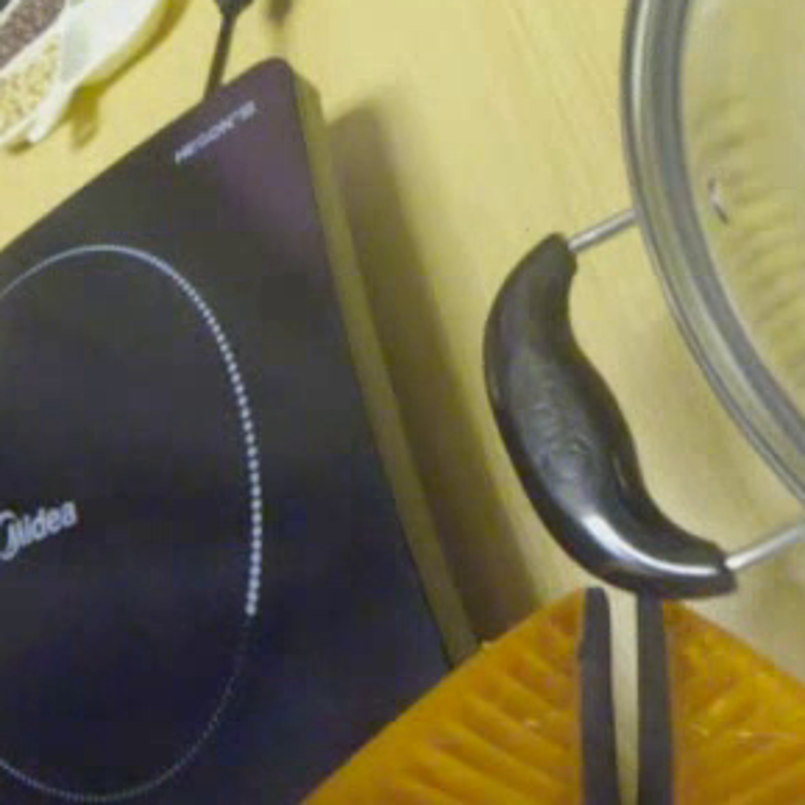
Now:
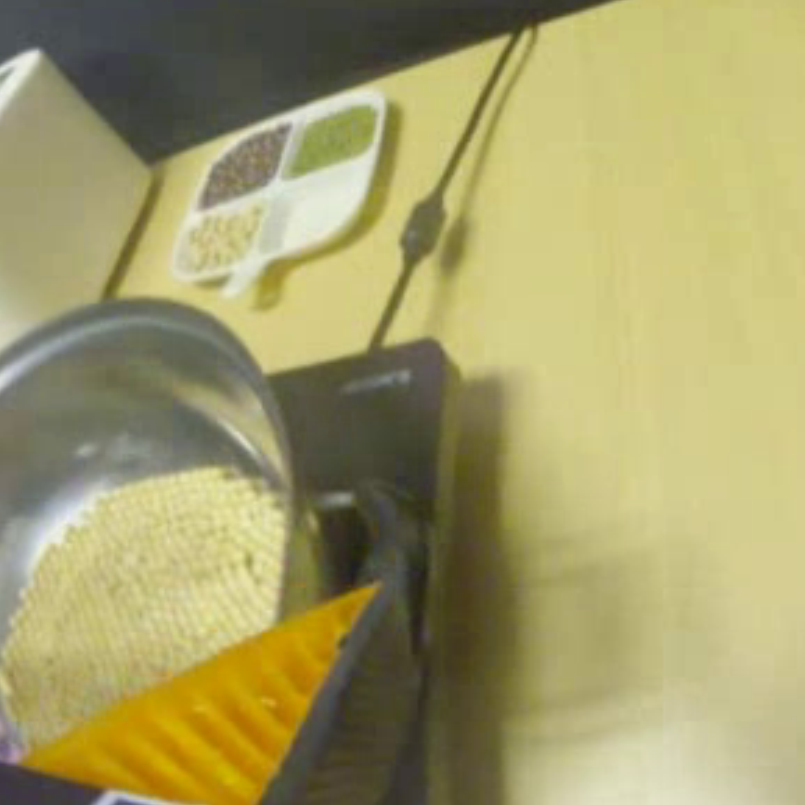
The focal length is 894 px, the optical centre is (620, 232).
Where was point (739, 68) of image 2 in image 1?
out of view
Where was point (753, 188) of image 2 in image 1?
out of view
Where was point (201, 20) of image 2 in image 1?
out of view
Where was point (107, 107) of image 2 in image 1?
out of view
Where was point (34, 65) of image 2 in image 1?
out of view
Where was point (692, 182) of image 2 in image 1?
out of view
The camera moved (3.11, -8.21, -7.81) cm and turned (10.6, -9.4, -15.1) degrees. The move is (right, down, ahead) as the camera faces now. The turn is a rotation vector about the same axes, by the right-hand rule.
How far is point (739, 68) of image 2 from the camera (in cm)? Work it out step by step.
Same point in image 1: out of view, so can't triangulate
Estimated depth: about 52.4 cm
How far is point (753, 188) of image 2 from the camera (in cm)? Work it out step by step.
Same point in image 1: out of view, so can't triangulate
Estimated depth: about 45.1 cm
